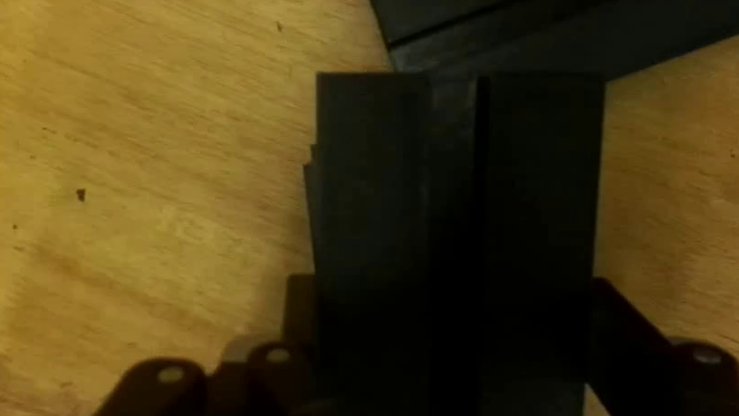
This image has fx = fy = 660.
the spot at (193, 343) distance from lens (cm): 24.6
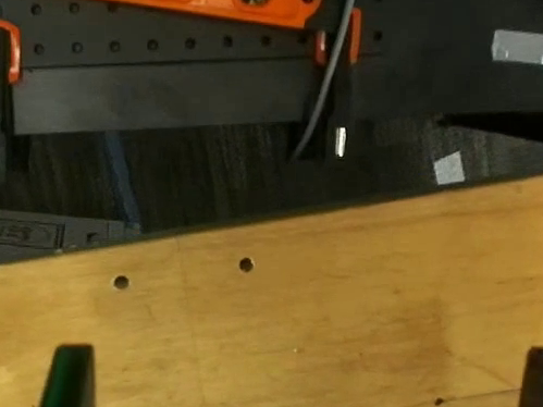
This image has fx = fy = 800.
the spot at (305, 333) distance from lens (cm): 52.6
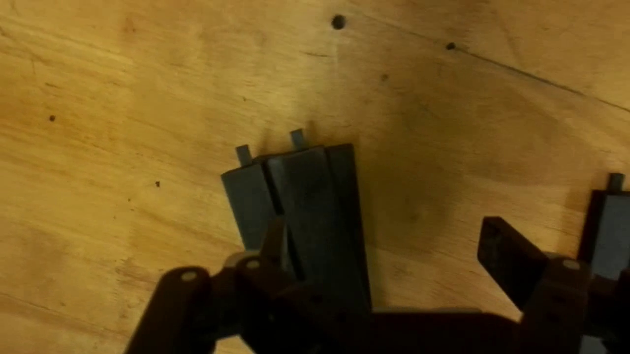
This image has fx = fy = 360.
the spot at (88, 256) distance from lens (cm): 29.9
